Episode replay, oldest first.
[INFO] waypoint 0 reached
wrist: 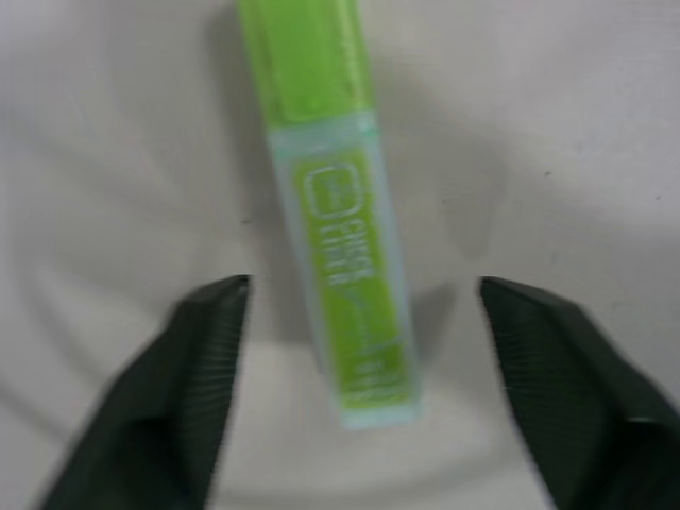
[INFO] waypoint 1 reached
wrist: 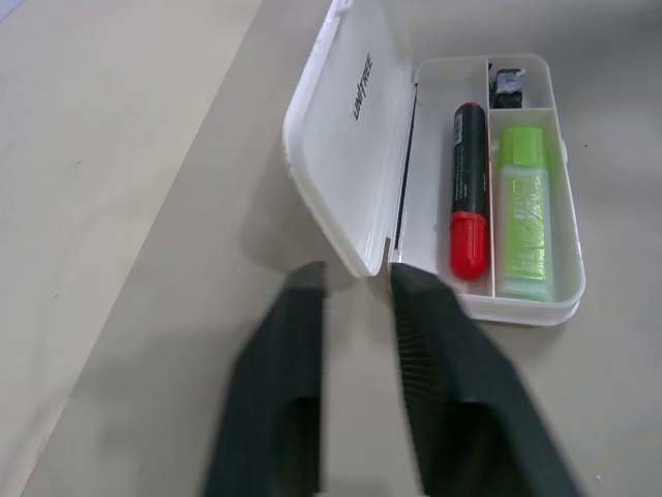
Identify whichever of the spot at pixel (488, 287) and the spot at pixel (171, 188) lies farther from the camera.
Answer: The spot at pixel (171, 188) is the farther one.
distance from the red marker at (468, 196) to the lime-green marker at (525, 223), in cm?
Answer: Best guess: 3.2 cm.
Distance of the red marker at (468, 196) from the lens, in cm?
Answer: I'd estimate 21.4 cm.
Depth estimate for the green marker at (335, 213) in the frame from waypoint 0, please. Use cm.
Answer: Somewhere near 9.0 cm.
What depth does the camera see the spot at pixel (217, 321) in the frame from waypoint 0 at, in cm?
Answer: 8.1 cm.
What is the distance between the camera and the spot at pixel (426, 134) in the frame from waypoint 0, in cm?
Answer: Around 10.5 cm.
